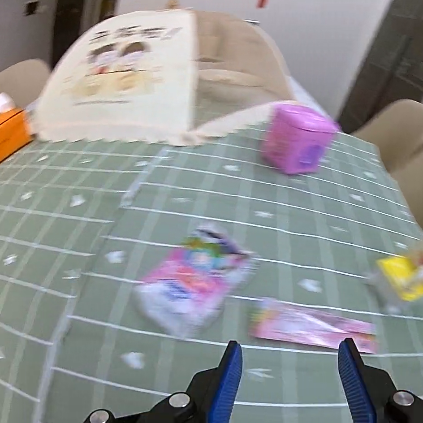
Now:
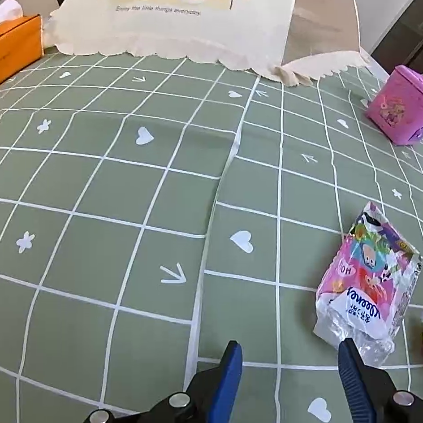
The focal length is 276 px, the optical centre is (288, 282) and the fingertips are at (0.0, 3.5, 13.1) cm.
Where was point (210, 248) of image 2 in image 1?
[94, 261]
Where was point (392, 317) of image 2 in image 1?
[213, 302]
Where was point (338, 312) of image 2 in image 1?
[153, 294]
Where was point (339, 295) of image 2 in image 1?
[155, 284]
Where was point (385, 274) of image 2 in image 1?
[216, 272]
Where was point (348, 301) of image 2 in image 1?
[160, 287]
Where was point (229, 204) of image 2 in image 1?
[113, 236]
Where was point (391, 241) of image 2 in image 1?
[229, 248]
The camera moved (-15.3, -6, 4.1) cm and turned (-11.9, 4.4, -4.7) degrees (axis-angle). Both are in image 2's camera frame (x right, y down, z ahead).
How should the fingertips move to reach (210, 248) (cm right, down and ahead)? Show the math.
Same point in image 1: (94, 261)
Lens distortion: too large to triangulate
Estimated depth ≈ 15.0 cm
Right of the camera ≈ -4.4 cm
Down from the camera ≈ -1.9 cm
From the fingertips = (right, down, depth) - fingertips = (-4.4, -1.9, 15.0) - (0.0, 3.5, 13.1) = (-4.4, -5.4, 1.9) cm
If I closed now, would that point be between the fingertips? no
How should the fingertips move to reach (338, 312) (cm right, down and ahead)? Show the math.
Same point in image 1: (153, 294)
Lens distortion: too large to triangulate
Estimated depth ≈ 15.3 cm
Right of the camera = (x - centre x) × depth / focal length = (338 - 288) × 15.3 / 276 = 2.8 cm
Down from the camera = (y - centre y) × depth / focal length = (312 - 282) × 15.3 / 276 = 1.7 cm
From the fingertips = (right, down, depth) - fingertips = (2.8, 1.7, 15.3) - (0.0, 3.5, 13.1) = (2.8, -1.8, 2.2) cm
If I closed now, would that point be between the fingertips? no
